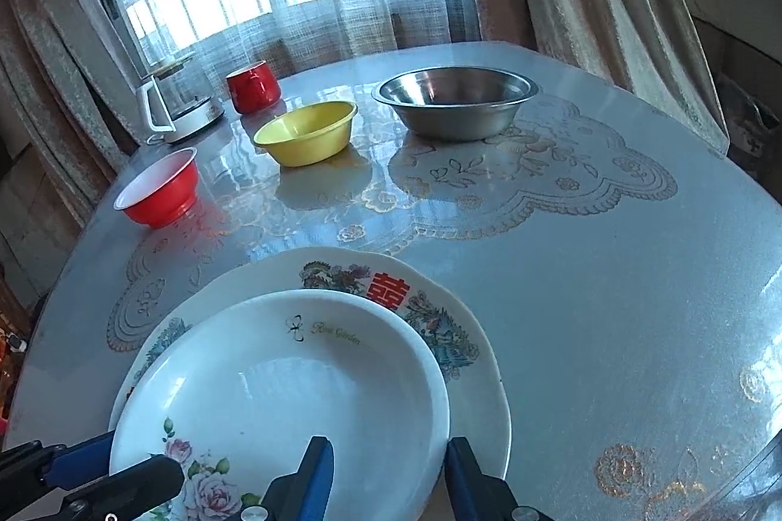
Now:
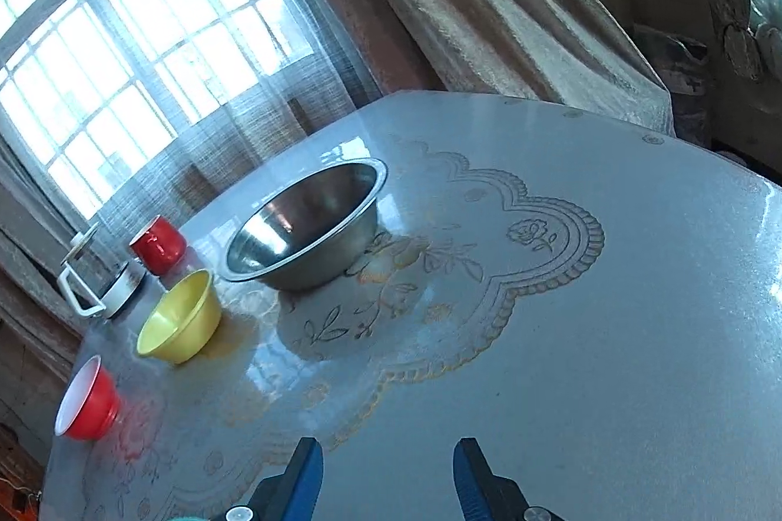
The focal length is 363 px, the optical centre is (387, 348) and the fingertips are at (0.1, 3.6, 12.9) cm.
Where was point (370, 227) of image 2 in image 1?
[510, 118]
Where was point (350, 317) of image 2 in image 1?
[493, 166]
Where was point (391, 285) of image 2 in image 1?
[526, 158]
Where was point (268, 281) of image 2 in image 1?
[417, 120]
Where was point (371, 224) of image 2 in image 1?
[511, 117]
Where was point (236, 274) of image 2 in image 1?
[392, 101]
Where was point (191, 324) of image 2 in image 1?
[326, 134]
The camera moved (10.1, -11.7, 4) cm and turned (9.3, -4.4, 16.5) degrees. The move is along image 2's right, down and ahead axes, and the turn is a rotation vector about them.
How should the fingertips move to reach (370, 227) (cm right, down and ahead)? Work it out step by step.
In image 1: (510, 118)
Lens distortion: too large to triangulate
Depth ≈ 28.7 cm
Right of the camera ≈ -1.4 cm
Down from the camera ≈ -10.0 cm
Offset = (right, down, depth) − fingertips = (-1.4, -10.0, 28.7) − (0.1, 3.6, 12.9) = (-1.5, -13.6, 15.8) cm
Between the fingers? no
